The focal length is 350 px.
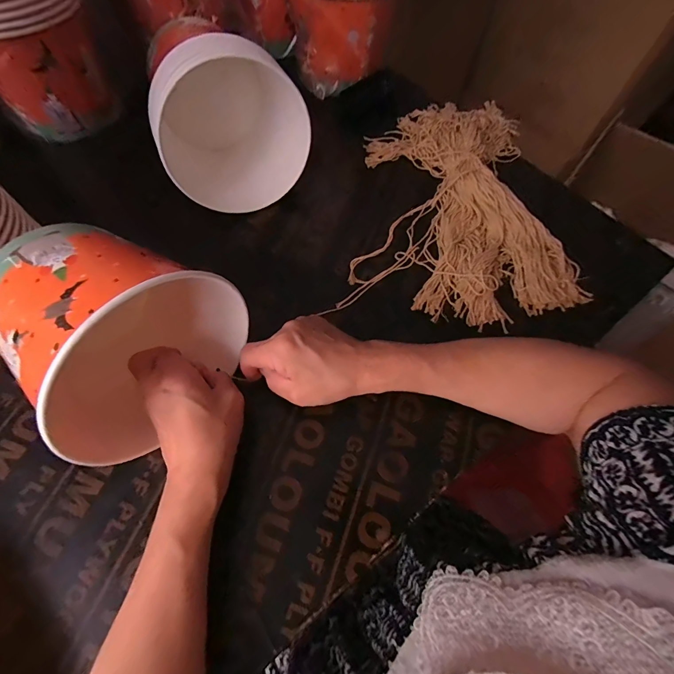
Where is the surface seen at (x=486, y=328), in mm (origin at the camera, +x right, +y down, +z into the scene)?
(164, -10, 385)

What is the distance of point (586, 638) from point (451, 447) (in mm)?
157

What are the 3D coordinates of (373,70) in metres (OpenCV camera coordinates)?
(0.059, -0.425, 0.558)

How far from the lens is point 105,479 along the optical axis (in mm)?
304

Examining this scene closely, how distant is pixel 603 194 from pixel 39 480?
131.5cm

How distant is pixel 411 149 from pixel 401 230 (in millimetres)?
156

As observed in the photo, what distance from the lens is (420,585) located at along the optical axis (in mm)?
274

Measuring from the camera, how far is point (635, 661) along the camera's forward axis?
0.539 ft

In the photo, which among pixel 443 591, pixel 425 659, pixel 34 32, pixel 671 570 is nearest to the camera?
pixel 671 570

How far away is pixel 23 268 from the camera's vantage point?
0.242 meters

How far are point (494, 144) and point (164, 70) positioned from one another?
1.454ft

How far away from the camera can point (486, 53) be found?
1.078m

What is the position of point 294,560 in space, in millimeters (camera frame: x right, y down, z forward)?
(-35, 183, 285)

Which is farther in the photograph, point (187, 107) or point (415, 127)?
point (415, 127)

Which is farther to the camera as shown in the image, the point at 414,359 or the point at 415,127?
the point at 415,127

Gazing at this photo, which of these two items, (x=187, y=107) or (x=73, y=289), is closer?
(x=73, y=289)

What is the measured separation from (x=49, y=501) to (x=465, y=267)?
0.470 meters

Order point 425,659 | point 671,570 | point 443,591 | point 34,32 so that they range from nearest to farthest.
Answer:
point 671,570 < point 425,659 < point 443,591 < point 34,32

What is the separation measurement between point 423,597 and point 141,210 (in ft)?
2.242

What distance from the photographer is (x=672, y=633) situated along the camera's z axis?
16.2 cm

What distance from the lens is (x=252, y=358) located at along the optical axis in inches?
11.94

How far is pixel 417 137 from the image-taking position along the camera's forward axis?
0.520 metres

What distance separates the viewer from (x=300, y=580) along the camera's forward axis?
280 millimetres
